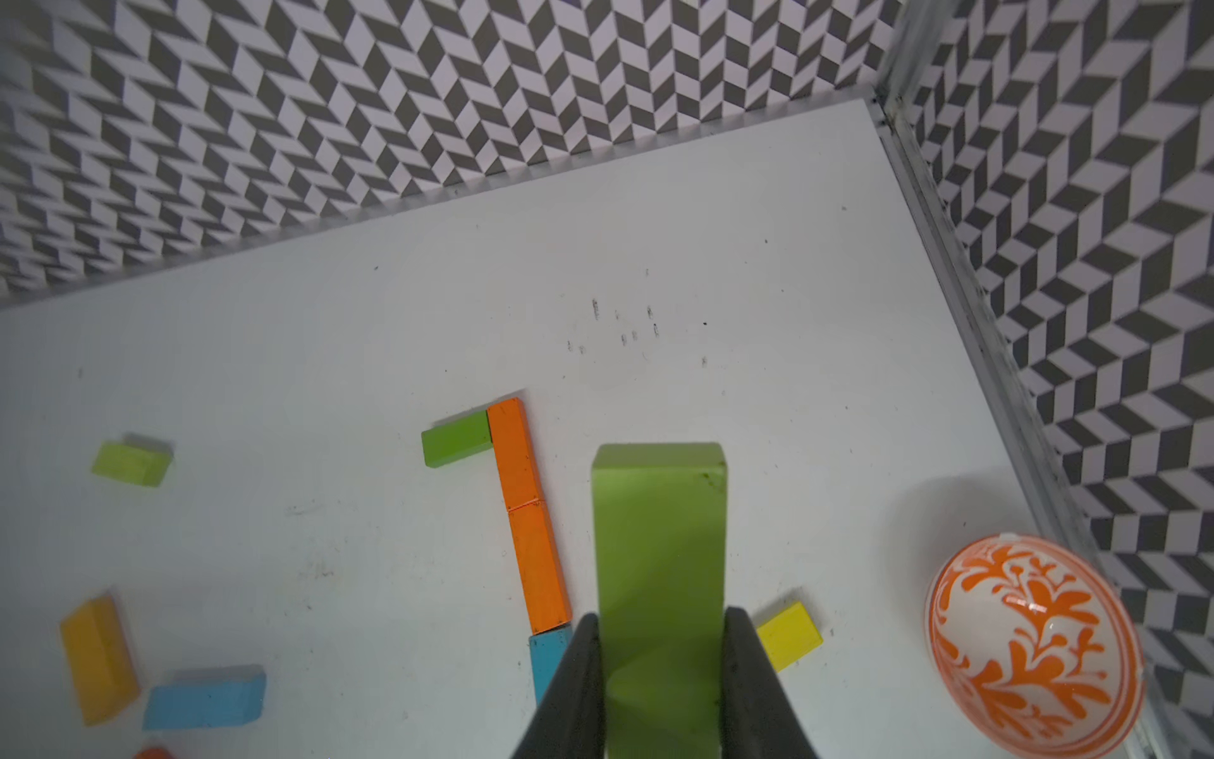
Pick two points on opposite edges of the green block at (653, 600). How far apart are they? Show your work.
Actual size: about 2.2 cm
Opposite edges: (599, 600), (724, 600)
Apparent size = 724 - 599 = 125 px
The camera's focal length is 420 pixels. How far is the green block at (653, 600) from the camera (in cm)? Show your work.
Depth = focal length * actual size / apparent size = 420 * 2.2 / 125 = 7.4 cm
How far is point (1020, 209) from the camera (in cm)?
33.7
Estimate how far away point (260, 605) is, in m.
0.350
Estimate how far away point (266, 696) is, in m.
0.330
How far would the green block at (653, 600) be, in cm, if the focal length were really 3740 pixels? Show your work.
Depth = focal length * actual size / apparent size = 3740 * 2.2 / 125 = 65.8 cm
